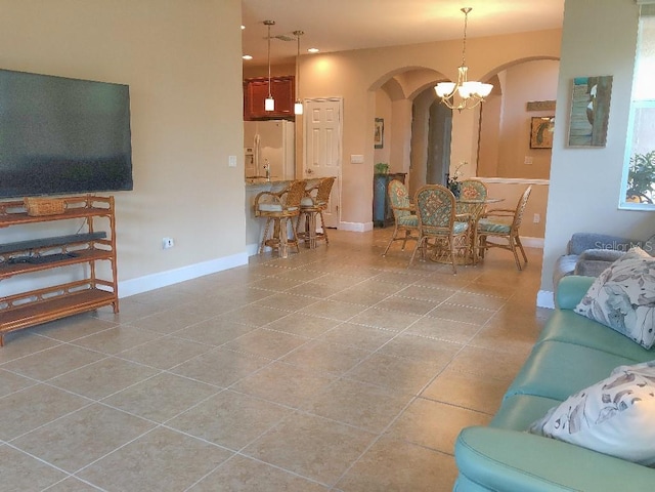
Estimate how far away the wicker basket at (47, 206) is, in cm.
344.5
